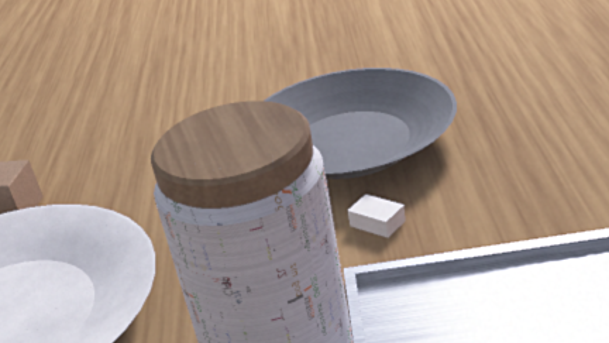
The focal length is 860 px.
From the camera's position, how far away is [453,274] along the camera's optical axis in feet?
1.67

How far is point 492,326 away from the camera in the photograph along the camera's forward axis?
0.47m

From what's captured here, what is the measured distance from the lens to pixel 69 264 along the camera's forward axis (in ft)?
1.90

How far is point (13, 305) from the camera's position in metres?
0.55

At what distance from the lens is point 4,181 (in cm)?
63.0

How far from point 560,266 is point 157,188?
0.24m

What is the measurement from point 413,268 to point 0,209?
32.2cm

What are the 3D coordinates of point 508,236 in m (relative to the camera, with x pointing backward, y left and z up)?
(-0.537, -0.124, -0.040)

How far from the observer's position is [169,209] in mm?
375

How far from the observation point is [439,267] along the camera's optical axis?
1.683 feet

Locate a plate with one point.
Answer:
(370, 116)

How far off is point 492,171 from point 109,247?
26.6cm

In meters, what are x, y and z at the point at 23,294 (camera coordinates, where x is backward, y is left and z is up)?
(-0.557, 0.188, -0.082)

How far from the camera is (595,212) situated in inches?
21.43

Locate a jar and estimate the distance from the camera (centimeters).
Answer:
(257, 259), 37.1 centimeters
